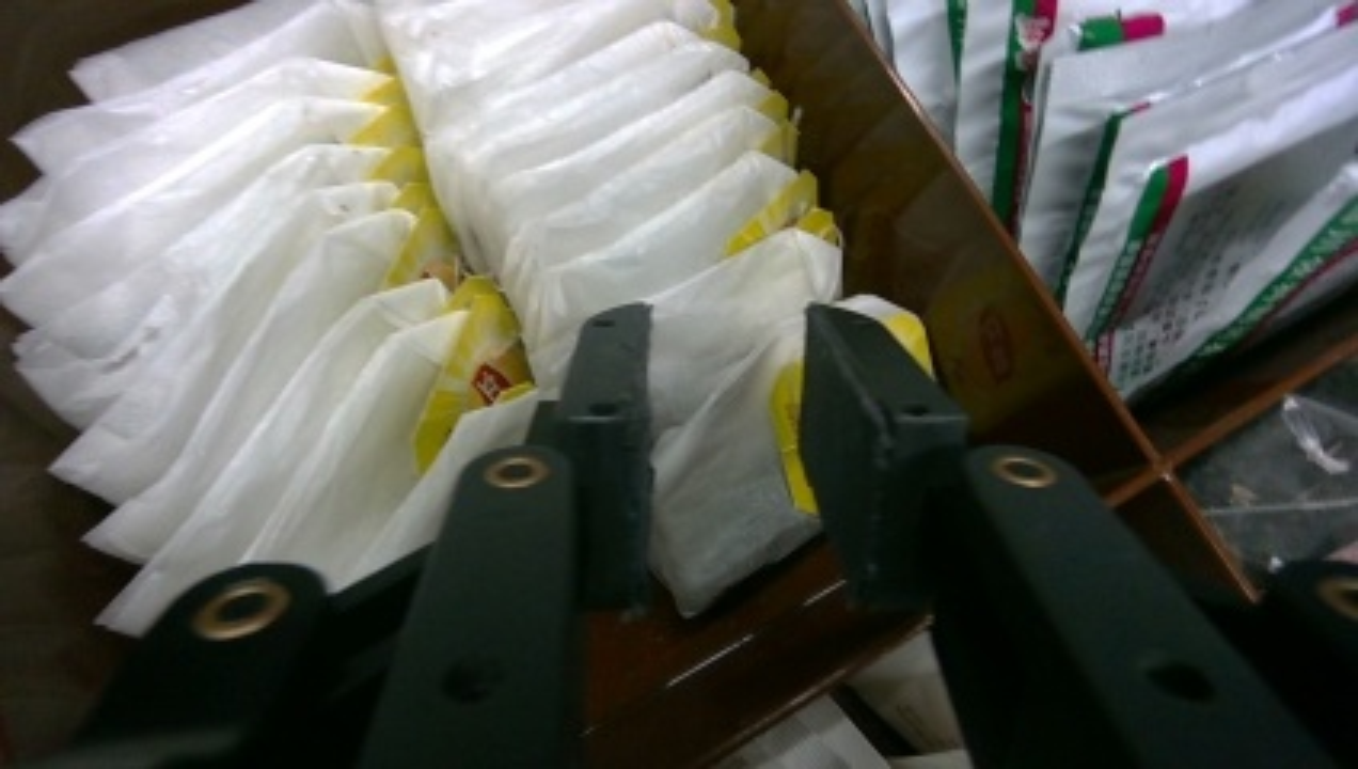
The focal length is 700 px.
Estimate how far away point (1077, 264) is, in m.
0.108
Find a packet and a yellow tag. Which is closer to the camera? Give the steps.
Packet: pixel (238, 456), depth ≈ 8.9 cm
Yellow tag: pixel (795, 200), depth ≈ 11.9 cm
Depths: 8.9 < 11.9
Closer: packet
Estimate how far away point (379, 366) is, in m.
0.097
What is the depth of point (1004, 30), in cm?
10.4
